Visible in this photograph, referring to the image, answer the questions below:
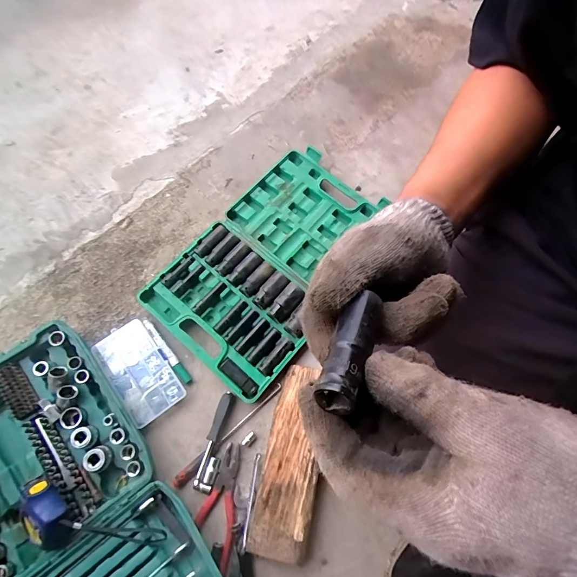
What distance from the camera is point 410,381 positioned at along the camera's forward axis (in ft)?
0.55

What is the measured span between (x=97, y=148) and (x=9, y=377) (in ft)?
1.80

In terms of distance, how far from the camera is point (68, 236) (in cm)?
72.9

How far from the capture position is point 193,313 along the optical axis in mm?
637

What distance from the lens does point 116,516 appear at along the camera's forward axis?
0.51 meters

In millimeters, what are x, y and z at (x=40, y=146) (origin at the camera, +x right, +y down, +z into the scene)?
(-630, -361, 870)

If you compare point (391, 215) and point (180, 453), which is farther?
point (180, 453)

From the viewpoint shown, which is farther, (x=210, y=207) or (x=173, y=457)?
(x=210, y=207)

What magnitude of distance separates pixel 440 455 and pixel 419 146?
2.655ft

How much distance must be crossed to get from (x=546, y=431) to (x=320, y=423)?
97 mm

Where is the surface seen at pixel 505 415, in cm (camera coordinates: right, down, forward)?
(9.3, 5.4, 14.7)

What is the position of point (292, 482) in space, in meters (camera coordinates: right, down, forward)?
(0.006, 0.307, 0.543)

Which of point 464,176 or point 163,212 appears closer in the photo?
point 464,176

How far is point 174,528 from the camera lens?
538 mm

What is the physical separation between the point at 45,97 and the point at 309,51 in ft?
2.44

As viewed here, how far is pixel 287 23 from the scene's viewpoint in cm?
103.8

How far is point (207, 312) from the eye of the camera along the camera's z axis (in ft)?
2.14

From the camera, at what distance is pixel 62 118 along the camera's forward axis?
894mm

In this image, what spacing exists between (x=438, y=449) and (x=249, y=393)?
1.558 ft

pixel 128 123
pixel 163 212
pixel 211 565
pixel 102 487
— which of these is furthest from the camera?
pixel 128 123

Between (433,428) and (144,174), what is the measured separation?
2.631 ft

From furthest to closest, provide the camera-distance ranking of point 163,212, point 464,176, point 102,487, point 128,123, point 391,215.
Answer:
1. point 128,123
2. point 163,212
3. point 102,487
4. point 464,176
5. point 391,215

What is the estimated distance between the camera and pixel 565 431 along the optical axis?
14.2cm
